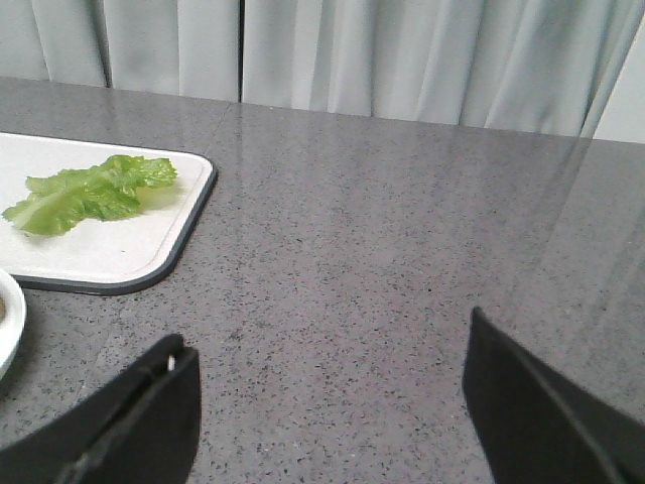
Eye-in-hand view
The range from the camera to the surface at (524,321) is 39.7 centimeters.
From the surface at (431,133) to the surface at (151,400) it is 69.7 centimeters.
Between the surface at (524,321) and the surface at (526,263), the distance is 8.7 centimeters.
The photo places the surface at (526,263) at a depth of 46.7 centimeters.
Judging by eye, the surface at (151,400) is 8.9 centimeters from the camera.
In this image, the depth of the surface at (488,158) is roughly 67.5 centimeters.
